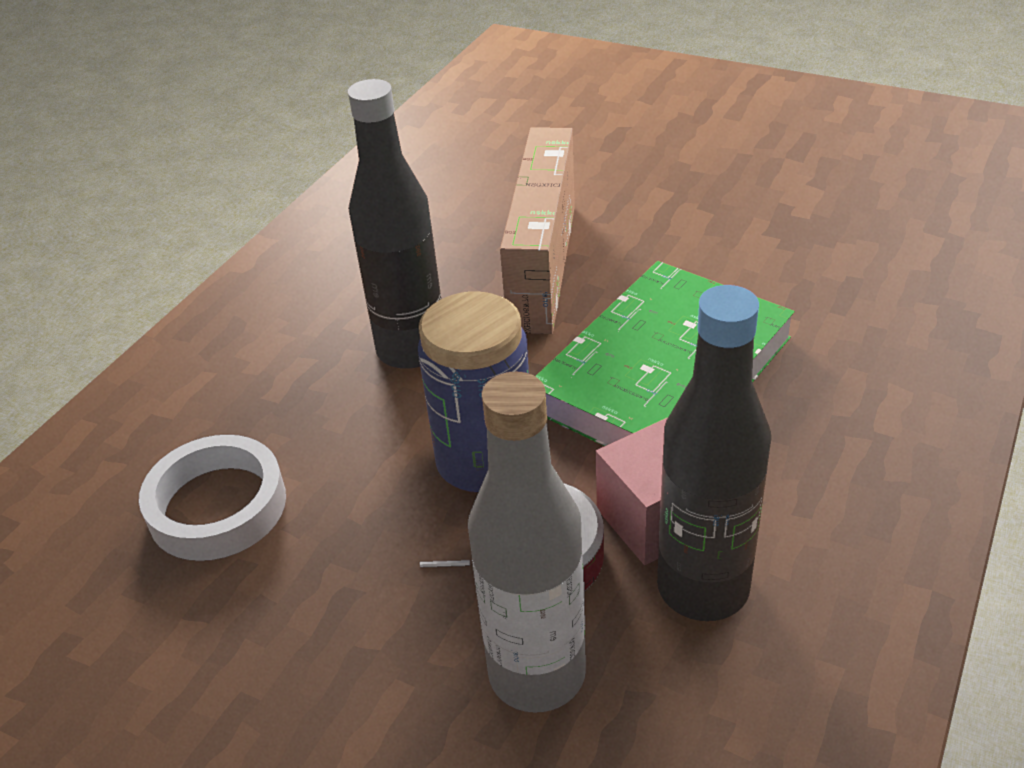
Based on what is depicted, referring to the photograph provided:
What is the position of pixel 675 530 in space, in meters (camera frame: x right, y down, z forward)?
(0.097, 0.087, 0.644)

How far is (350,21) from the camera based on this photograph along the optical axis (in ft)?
10.327

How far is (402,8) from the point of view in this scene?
3.193 m

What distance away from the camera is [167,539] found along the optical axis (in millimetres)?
741

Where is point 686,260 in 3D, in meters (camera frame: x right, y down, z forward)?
(0.155, -0.110, 0.969)

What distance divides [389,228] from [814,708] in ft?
1.419

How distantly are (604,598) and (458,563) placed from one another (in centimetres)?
10.1

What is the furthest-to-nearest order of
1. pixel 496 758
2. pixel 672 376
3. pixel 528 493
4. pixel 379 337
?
pixel 379 337 → pixel 672 376 → pixel 496 758 → pixel 528 493

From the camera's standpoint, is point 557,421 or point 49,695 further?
point 557,421

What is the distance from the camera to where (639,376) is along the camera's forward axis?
0.819m

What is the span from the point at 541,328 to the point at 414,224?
0.157m

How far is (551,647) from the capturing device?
60.5 cm

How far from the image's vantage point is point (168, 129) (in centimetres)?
273.4

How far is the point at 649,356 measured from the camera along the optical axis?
835mm

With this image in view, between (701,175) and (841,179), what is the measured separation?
13.3 cm

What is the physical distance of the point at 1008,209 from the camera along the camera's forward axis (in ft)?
3.269

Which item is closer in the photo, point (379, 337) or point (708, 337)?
point (708, 337)
